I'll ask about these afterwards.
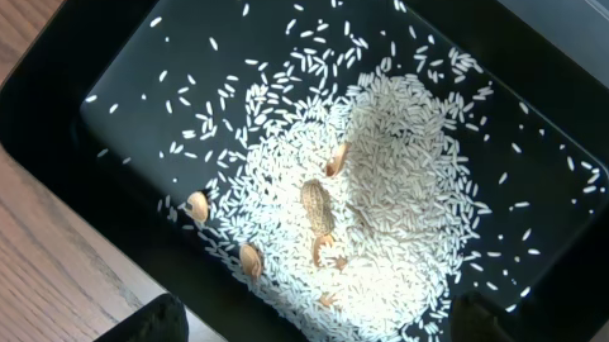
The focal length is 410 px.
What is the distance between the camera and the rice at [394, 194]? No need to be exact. 208 mm
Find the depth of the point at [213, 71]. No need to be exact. 218 mm
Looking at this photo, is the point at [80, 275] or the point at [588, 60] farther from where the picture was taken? The point at [80, 275]
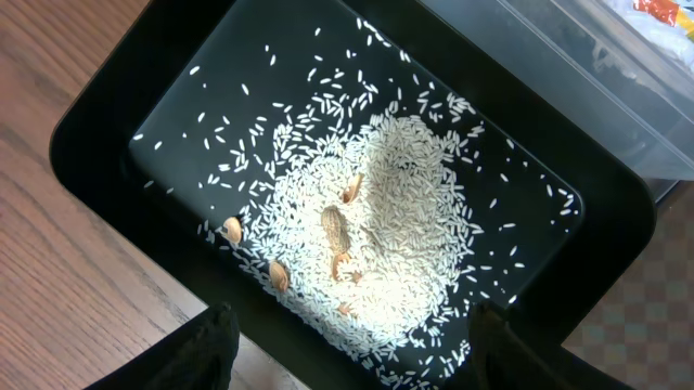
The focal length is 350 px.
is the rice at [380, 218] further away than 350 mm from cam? No
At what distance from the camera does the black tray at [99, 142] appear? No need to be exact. 202 mm
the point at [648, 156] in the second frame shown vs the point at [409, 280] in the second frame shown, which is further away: The point at [409, 280] in the second frame shown
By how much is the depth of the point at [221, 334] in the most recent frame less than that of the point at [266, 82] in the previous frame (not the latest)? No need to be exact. 128 mm
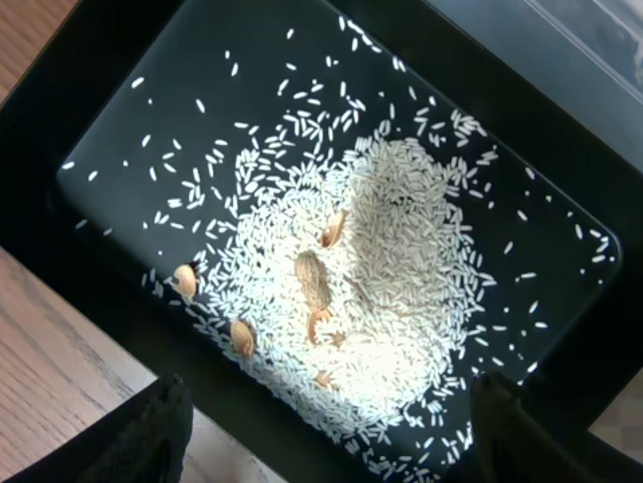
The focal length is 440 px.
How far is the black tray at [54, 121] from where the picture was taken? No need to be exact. 201 mm
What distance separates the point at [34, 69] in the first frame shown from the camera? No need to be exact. 190 mm
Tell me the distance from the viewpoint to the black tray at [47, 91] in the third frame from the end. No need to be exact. 205 mm
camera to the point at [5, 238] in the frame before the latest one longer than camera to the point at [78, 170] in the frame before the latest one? Yes
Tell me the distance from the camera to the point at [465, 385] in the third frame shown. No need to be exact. 212 mm
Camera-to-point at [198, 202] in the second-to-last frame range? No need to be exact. 218 mm
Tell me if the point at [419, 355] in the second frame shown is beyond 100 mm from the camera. Yes
